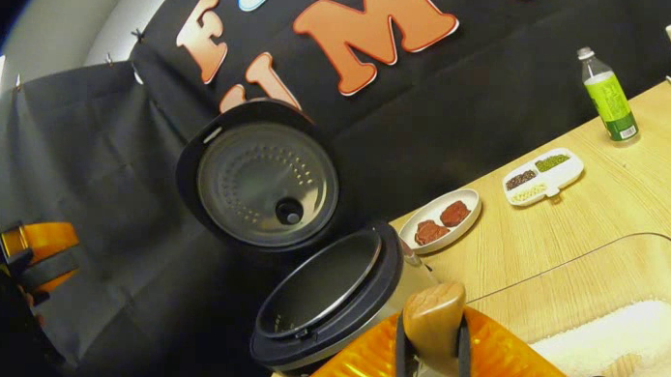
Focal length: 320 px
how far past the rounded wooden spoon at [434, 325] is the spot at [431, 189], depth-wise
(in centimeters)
Just about 75.1 centimeters.
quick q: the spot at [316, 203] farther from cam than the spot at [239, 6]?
No
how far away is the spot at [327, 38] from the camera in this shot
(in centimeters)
Looks like 75.9 centimeters.
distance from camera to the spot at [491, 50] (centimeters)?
Close to 61.2 centimeters.
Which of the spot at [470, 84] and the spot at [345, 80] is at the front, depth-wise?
It's the spot at [470, 84].
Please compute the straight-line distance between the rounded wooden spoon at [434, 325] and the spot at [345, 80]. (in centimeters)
Roughly 79.6 centimeters.
